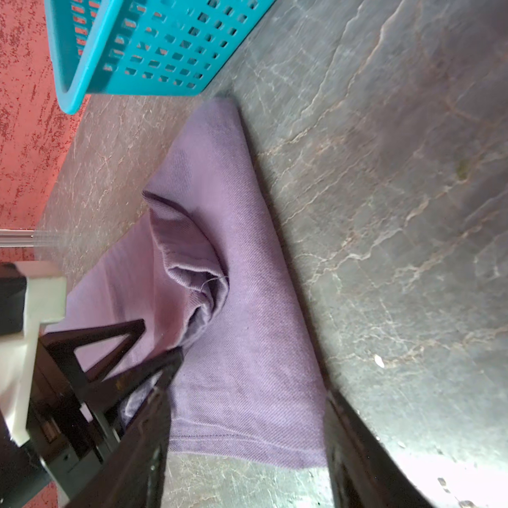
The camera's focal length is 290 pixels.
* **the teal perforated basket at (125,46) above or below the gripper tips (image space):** above
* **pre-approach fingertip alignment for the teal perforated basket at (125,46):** left 7 cm, up 11 cm
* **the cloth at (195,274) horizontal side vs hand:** left
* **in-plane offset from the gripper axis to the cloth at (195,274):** left 4 cm, down 3 cm
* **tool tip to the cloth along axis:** 13 cm
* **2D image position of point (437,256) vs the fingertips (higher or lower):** higher
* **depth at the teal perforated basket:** 18 cm
